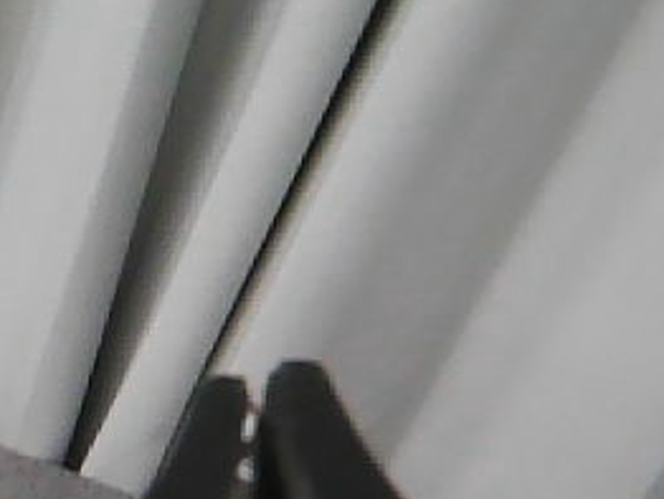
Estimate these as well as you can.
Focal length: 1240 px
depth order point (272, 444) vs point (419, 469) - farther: Point (419, 469)
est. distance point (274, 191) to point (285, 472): 52.3 cm
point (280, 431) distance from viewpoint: 10.0 cm
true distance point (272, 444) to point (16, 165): 55.8 cm
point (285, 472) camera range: 9.4 cm
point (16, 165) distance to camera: 63.1 cm
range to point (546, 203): 64.2 cm
